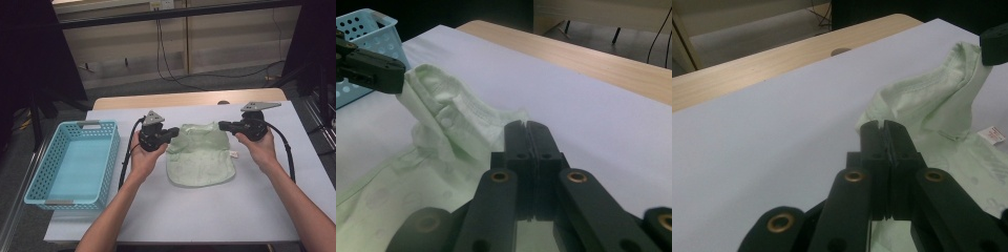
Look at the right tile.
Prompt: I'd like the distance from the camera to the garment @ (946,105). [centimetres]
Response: about 18.7 cm

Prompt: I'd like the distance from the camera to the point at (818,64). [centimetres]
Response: about 32.9 cm

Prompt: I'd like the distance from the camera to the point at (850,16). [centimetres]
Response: about 120.7 cm

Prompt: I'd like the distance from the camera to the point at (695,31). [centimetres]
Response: about 120.4 cm

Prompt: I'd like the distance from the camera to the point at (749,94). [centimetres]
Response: about 27.7 cm

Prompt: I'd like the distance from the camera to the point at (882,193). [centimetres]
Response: about 7.5 cm

